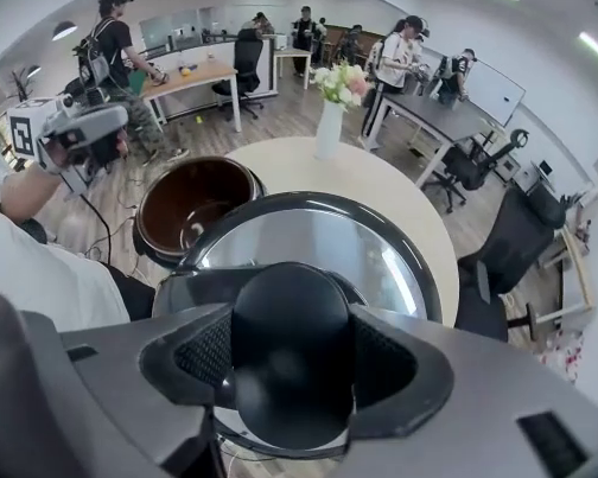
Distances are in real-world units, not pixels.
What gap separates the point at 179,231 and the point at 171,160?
6.426ft

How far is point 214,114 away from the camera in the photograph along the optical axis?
2.210 m

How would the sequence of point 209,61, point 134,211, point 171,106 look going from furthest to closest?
point 171,106
point 209,61
point 134,211

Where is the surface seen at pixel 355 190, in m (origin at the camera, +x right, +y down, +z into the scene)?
(0.209, -0.177, 0.626)

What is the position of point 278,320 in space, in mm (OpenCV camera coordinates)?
(-11, 44, 93)

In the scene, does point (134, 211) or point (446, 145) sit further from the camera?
point (134, 211)

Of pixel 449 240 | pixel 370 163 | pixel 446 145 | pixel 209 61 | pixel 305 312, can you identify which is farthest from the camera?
pixel 209 61

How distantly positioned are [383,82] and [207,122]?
237.6cm

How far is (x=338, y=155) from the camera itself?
0.712m

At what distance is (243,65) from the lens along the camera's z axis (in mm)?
1743

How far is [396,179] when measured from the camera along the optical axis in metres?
0.684

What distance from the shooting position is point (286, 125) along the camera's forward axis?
2.168 meters

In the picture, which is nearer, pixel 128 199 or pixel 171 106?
pixel 128 199

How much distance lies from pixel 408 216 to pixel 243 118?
2632 mm

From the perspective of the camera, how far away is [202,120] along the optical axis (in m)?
2.112

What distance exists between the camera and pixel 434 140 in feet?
8.368

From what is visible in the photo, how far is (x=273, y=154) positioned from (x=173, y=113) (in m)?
2.786

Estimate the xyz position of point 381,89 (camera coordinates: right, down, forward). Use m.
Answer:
(0.901, -1.564, 1.422)

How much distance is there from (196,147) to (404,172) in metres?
2.609

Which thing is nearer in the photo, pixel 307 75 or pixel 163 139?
pixel 163 139

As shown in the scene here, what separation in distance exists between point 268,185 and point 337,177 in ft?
0.867

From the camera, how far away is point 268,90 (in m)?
2.585

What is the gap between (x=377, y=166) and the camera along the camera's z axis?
709 mm
